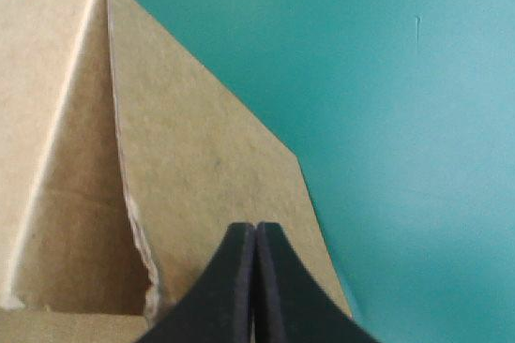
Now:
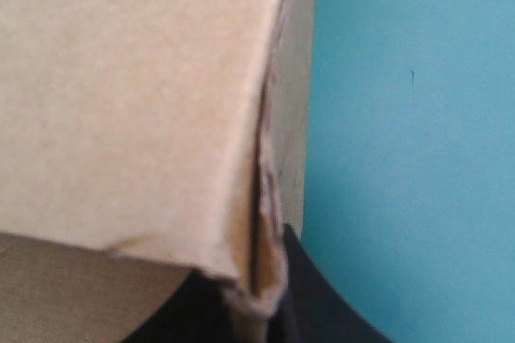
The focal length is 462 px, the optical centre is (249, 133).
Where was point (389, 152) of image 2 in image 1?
[385, 104]
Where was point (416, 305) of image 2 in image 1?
[407, 263]
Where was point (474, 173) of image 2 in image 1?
[475, 123]
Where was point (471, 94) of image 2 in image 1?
[475, 37]
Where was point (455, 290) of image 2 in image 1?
[450, 246]
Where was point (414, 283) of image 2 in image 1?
[406, 239]
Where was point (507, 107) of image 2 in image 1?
out of view
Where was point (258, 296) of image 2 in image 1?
moved
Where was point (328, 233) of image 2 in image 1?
[321, 190]
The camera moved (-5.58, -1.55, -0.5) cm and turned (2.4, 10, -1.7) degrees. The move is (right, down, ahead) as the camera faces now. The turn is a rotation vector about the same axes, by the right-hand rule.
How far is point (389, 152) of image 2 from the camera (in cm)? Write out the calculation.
Match in image 1: (385, 104)
Lens distortion: small
With the camera's turn undone = (385, 104) rotated by (-2.4, -10, 1.7) degrees = (301, 127)
Shift in x = 301 - 389 = -88 px
Pixels from centre = 301 - 249 = 52 px
Depth = (focal length * move right - pixels from centre * move ahead) / shift = (462 * (-5.58) - 52 * (-0.5)) / (-88) = (-2577.96 - (-26)) / (-88) = -2551.96 / (-88) = 29.0 cm
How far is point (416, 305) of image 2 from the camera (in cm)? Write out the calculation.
Match in image 1: (407, 263)
Lens distortion: small
With the camera's turn undone = (407, 263) rotated by (-2.4, -10, 1.7) degrees = (319, 282)
Shift in x = 319 - 416 = -97 px
Pixels from centre = 319 - 249 = 70 px
Depth = (focal length * move right - pixels from centre * move ahead) / shift = (462 * (-5.58) - 70 * (-0.5)) / (-97) = (-2577.96 - (-35)) / (-97) = -2542.96 / (-97) = 26.2 cm
